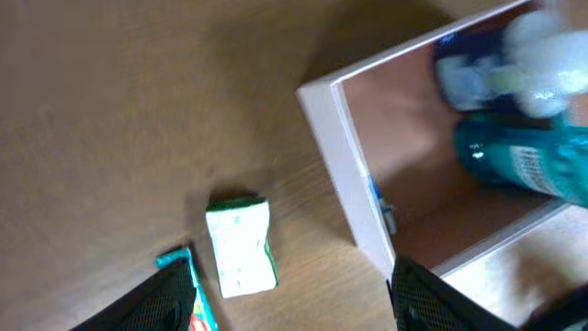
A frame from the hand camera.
How far should you strafe to line up with the teal bottle? Tell me briefly.
Should be 8 in right.
Robot self-check: advance 12 in in gripper direction; still short of the teal bottle? Reply YES or NO.
NO
